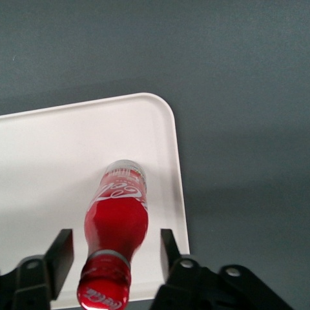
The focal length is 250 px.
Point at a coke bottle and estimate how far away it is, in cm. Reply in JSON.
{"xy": [115, 216], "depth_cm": 16.7}
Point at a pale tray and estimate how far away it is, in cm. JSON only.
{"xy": [15, 175], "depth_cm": 30.8}
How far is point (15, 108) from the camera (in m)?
0.291
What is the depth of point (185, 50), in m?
0.274
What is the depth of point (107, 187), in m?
0.211
